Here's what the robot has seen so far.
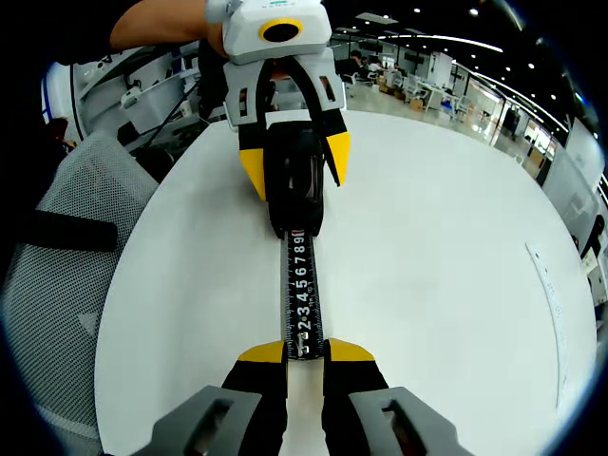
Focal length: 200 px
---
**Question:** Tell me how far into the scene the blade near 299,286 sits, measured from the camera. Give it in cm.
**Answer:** approximately 13.9 cm

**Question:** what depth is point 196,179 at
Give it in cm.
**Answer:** approximately 24.7 cm

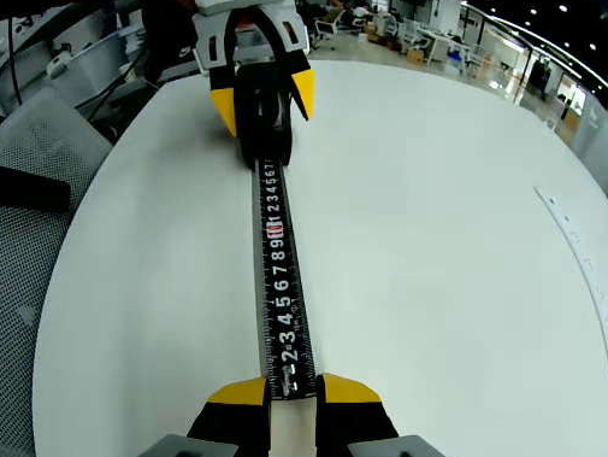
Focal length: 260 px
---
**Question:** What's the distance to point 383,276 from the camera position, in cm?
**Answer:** approximately 16.0 cm

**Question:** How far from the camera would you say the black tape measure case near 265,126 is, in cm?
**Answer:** approximately 19.7 cm

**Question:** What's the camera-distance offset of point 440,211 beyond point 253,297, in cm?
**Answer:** approximately 4.8 cm

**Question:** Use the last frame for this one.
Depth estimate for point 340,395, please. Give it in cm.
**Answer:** approximately 7.7 cm

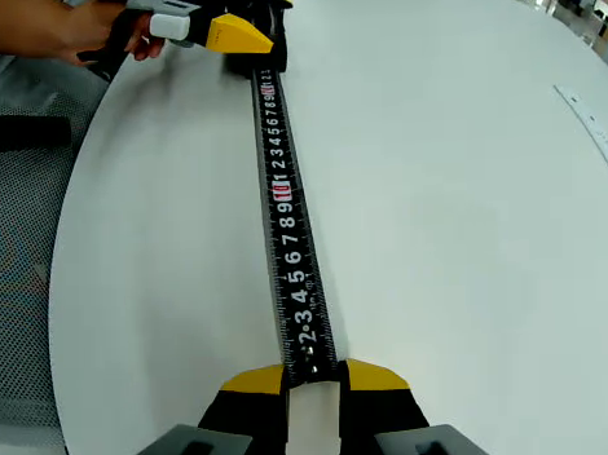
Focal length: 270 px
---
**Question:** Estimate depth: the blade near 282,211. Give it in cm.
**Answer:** approximately 13.7 cm

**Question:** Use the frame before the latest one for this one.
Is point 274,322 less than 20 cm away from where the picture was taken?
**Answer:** yes

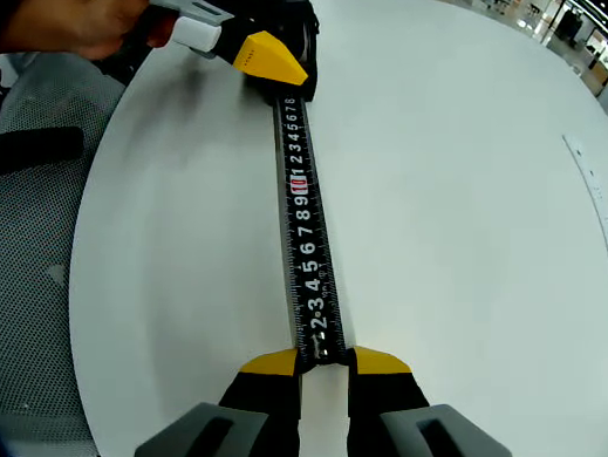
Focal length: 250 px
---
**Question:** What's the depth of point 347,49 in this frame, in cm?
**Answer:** approximately 21.1 cm

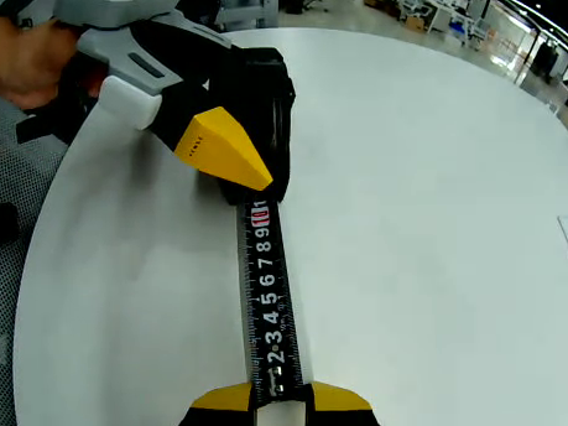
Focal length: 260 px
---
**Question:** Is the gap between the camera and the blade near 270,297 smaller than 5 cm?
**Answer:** no

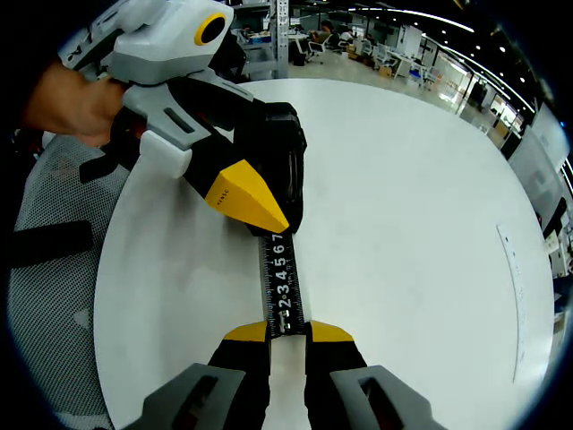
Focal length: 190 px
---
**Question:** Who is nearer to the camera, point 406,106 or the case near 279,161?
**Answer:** the case near 279,161

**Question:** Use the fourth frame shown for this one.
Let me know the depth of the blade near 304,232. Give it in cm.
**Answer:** approximately 12.9 cm

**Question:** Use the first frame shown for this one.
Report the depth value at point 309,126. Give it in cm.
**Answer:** approximately 14.6 cm

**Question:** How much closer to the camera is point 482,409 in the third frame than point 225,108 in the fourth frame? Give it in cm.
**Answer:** 8.6 cm

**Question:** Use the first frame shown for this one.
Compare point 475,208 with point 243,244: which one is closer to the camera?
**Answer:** point 243,244

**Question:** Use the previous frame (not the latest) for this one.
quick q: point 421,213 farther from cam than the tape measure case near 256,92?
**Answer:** yes

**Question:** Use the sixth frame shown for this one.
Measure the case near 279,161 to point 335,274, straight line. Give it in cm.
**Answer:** approximately 9.4 cm

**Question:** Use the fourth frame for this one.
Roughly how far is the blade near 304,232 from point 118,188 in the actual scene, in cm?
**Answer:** approximately 17.4 cm

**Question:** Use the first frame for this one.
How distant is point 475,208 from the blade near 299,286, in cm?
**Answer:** approximately 26.5 cm

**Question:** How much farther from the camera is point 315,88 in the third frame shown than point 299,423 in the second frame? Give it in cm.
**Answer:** 9.8 cm

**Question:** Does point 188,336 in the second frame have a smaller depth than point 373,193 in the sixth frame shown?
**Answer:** yes

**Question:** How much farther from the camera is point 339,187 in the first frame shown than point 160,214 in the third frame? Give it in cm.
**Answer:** 4.9 cm

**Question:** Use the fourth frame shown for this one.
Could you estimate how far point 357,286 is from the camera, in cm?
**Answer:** approximately 13.8 cm

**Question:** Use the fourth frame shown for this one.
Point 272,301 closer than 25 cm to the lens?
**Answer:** yes

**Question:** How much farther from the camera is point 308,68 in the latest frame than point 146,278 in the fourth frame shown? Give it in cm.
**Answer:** 235.3 cm

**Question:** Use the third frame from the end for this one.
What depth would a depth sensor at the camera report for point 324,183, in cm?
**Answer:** approximately 16.0 cm

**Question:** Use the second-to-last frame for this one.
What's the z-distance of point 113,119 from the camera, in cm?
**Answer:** approximately 24.4 cm

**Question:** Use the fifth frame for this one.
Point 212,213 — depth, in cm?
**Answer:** approximately 17.0 cm

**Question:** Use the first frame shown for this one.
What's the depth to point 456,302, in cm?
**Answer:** approximately 13.6 cm

